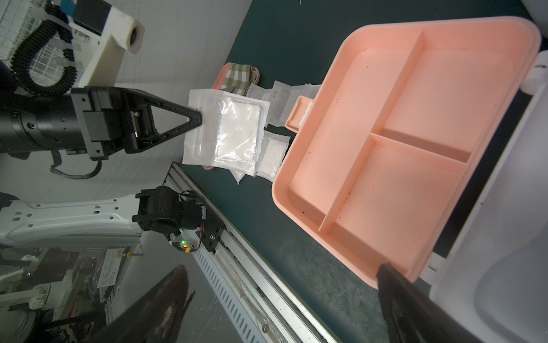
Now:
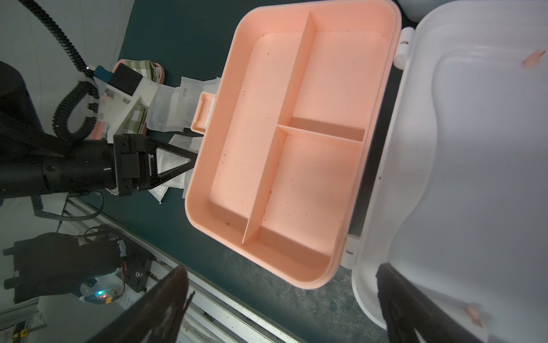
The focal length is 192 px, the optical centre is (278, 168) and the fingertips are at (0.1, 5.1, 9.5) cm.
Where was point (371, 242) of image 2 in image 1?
[458, 266]
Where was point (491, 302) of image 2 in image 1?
out of view
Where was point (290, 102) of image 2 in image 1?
[385, 114]
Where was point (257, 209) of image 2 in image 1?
[336, 206]
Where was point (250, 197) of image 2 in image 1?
[329, 194]
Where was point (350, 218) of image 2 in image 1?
[438, 236]
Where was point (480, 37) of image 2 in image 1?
out of view
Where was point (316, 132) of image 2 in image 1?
[413, 146]
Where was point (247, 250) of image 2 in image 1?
[322, 238]
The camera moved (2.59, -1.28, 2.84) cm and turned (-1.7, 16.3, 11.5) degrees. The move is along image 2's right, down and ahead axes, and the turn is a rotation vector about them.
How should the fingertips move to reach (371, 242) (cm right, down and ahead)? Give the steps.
Same point in image 1: (458, 266)
Lens distortion: small
Without the rotation = (458, 266) rotated by (1.7, -16.3, -11.5) degrees = (385, 216)
Disparity in y = 216 − 242 = -26 px
Pixels from centre = 216 − 168 = 48 px
Depth = (focal length × move down − pixels from centre × move ahead) ÷ disparity = (192 × (-1.28) − 48 × 2.84) ÷ (-26) = (-245.76 − 136.32) ÷ (-26) = -382.08 ÷ (-26) = 14.7 cm
Right of the camera ≈ 7.1 cm
Down from the camera ≈ 5.3 cm
Offset = (right, down, depth) − fingertips = (7.1, 5.3, 14.7) − (0.1, 5.1, 9.5) = (7.0, 0.2, 5.2) cm
Would closing now pinch that exact spot? no
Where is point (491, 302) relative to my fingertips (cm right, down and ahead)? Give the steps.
Same point in image 1: out of view, so can't triangulate
Depth by eye ≈ 12.2 cm
Right of the camera ≈ 13.5 cm
Down from the camera ≈ 8.0 cm
Offset = (right, down, depth) − fingertips = (13.5, 8.0, 12.2) − (0.1, 5.1, 9.5) = (13.4, 2.9, 2.7) cm
Would closing now pinch that exact spot? no
